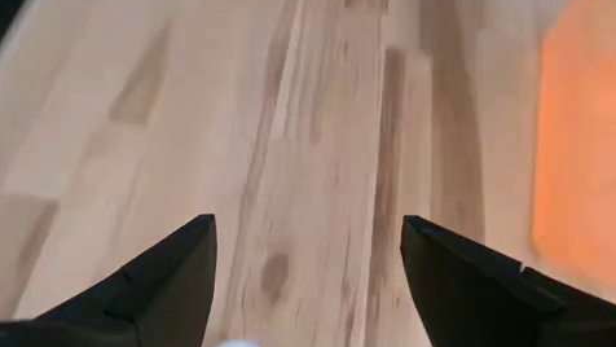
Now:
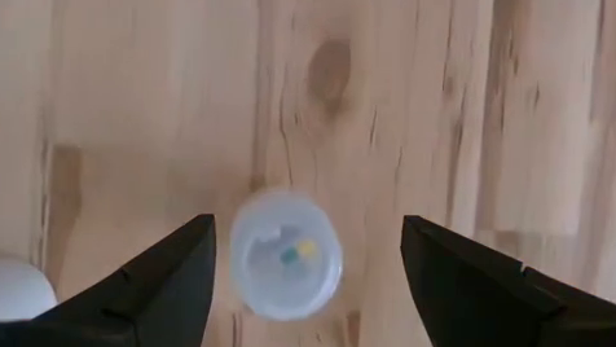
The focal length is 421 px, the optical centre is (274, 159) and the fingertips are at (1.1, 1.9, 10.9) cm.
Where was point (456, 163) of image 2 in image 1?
[348, 342]
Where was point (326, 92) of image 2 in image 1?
[272, 286]
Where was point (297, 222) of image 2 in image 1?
out of view
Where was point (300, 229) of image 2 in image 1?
out of view
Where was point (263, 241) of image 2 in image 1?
out of view
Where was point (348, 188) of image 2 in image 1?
out of view
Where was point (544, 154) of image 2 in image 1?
[403, 340]
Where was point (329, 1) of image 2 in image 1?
[278, 233]
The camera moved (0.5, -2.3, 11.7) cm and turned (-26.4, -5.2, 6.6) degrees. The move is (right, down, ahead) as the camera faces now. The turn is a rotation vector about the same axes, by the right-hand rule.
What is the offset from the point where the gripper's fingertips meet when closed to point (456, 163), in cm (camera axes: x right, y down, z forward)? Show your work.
Match in image 1: (348, 342)
Lens distortion: small
Corrected for the turn = (348, 342) rotated by (26.4, 5.2, -6.6) degrees = (390, 128)
Parallax in x = 390 - 456 = -66 px
Pixels from centre = 390 - 274 = 116 px
Depth = (focal length * move right - pixels from centre * move ahead) / parallax = (421 * 0.5 - 116 * 11.7) / (-66) = (210.5 - 1357.2) / (-66) = -1146.7 / (-66) = 17.4 cm
Right of the camera = (x - centre x) * depth / focal length = (456 - 274) * 17.4 / 421 = 7.5 cm
Down from the camera = (y - centre y) * depth / focal length = (163 - 159) * 17.4 / 421 = 0.2 cm
Offset = (right, down, depth) - fingertips = (7.5, 0.2, 17.4) - (1.1, 1.9, 10.9) = (6.4, -1.7, 6.5) cm
Is that point where the fingertips would close? no
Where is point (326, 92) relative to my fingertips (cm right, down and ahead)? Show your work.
Match in image 1: (272, 286)
Lens distortion: small, but the shift is too small to rely on once the turn is undone
Depth ≈ 17.1 cm
Right of the camera = (x - centre x) * depth / focal length = (326 - 274) * 17.1 / 421 = 2.1 cm
Down from the camera = (y - centre y) * depth / focal length = (92 - 159) * 17.1 / 421 = -2.7 cm
Offset = (right, down, depth) - fingertips = (2.1, -2.7, 17.1) - (1.1, 1.9, 10.9) = (1.0, -4.6, 6.2) cm
Is that point where the fingertips would close? no
